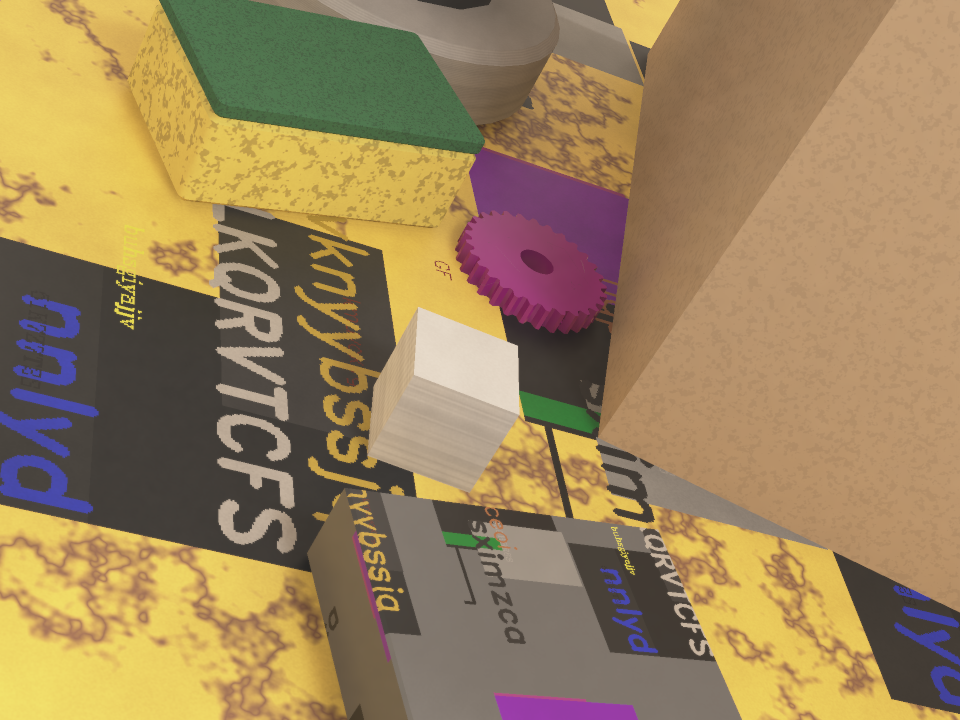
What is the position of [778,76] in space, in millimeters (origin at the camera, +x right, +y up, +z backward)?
(90, 86, -498)

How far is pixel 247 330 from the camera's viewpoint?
1.529 ft

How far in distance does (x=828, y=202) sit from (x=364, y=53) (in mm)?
170

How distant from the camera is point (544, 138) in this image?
2.103ft

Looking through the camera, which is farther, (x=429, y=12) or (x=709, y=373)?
(x=429, y=12)

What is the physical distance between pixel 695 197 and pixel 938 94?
113mm

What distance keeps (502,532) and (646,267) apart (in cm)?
16.7

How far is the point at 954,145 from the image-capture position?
43.7 centimetres

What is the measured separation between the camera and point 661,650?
402mm

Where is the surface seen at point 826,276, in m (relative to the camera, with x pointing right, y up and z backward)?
(0.098, 0.024, -0.463)

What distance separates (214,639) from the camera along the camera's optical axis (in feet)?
1.232

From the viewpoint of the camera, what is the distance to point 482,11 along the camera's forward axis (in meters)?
0.616

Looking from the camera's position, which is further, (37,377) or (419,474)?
(419,474)

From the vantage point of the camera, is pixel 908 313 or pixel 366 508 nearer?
pixel 366 508

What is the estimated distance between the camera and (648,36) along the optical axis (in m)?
0.769

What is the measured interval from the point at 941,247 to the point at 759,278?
5.0 cm

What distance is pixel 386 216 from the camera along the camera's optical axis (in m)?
0.537
